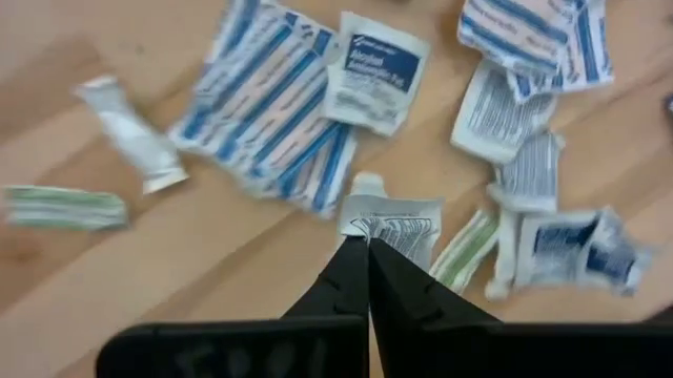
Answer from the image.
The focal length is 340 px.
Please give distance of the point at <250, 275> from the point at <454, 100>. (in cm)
14.4 centimeters
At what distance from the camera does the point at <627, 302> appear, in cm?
21.0 centimeters
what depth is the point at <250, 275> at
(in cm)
18.8 centimeters
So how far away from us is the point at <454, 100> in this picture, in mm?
175 millimeters
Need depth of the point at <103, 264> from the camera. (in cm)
18.1 centimeters
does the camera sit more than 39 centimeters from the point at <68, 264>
no
